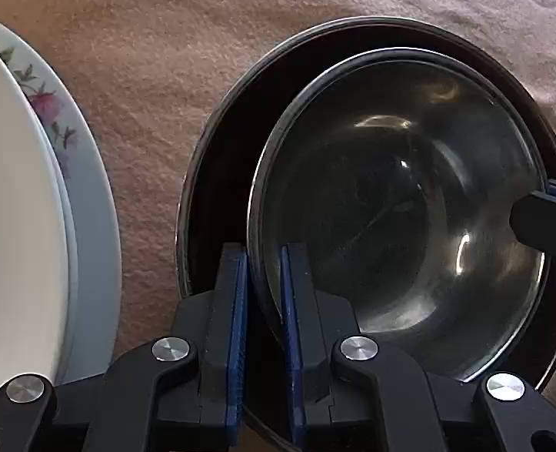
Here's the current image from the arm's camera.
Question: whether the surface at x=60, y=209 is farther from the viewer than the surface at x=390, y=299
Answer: no

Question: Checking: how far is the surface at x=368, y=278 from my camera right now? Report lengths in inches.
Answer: around 6.7 inches

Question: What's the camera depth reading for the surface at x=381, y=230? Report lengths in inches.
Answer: around 6.8 inches

